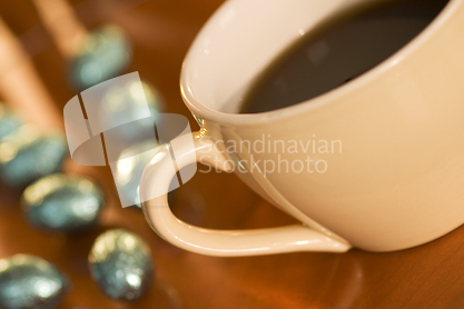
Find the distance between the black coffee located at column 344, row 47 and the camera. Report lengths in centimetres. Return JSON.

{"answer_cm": 26.1}

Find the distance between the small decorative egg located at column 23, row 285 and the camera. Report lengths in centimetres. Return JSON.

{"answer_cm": 26.2}

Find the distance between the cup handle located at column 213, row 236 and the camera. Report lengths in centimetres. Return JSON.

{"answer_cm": 23.4}

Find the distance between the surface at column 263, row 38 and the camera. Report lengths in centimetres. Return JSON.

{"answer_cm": 26.9}

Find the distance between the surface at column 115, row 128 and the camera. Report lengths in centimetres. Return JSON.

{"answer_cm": 30.6}

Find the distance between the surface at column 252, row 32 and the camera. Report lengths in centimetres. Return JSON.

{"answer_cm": 26.4}

